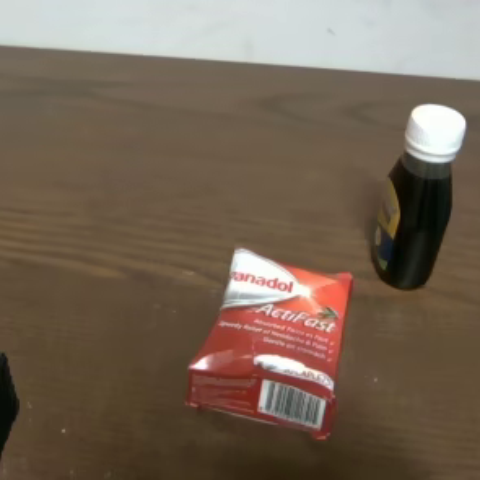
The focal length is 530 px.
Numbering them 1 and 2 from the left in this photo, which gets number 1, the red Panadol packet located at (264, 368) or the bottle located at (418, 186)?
the red Panadol packet

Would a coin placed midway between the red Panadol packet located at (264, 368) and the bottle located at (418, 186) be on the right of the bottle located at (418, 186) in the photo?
no

